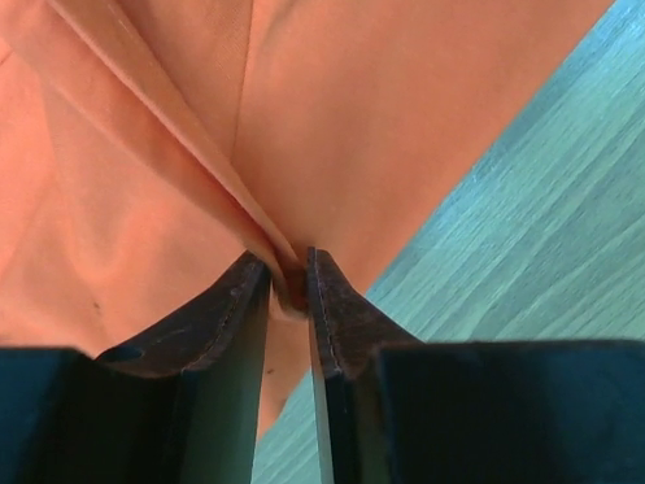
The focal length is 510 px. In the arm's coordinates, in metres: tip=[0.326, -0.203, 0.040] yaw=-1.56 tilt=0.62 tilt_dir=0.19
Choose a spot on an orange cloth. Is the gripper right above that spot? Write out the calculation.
Orange cloth: at (408, 52)
Spot straight below the gripper: (291, 247)
Error right in the picture ≈ 0.034 m
Error up in the picture ≈ 0.058 m
Picture right, in the arm's axes = (cos(yaw), sin(yaw)) = (cos(-1.56), sin(-1.56)) = (0.011, -1.000)
Picture up, in the arm's axes = (-sin(yaw), cos(yaw)) = (1.000, 0.011)
Move = error right * picture right + error up * picture up = 0.034 * (0.011, -1.000) + 0.058 * (1.000, 0.011) = (0.058, -0.033) m
Goal = tip + move = (0.326, -0.203) + (0.058, -0.033) = (0.384, -0.236) m
Length of the move = sqrt(0.058^2 + (-0.033)^2) = 0.067 m
Lined up (within 0.02 m)? 0.067 >= 0.02, so no
